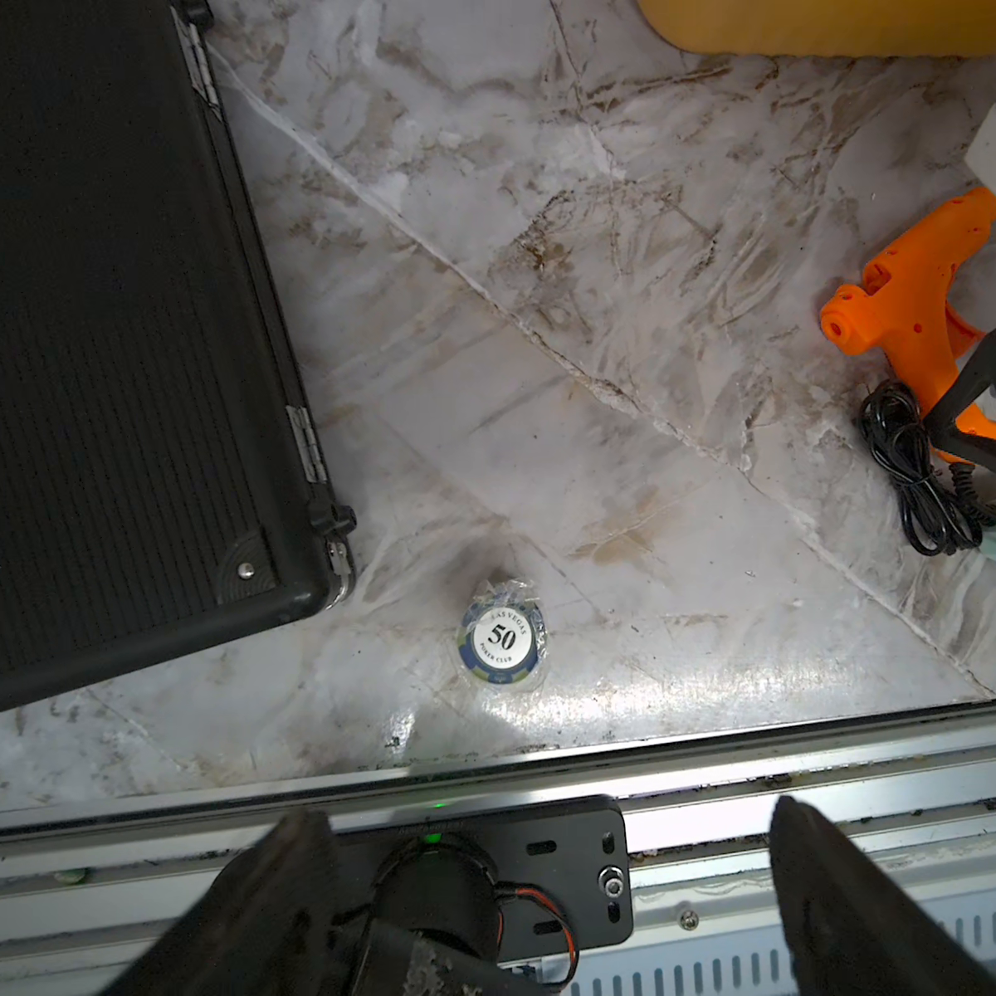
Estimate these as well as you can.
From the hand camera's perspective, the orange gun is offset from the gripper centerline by two inches up.
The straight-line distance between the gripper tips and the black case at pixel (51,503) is nine inches.
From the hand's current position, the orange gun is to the right.
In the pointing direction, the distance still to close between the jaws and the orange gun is nine inches.
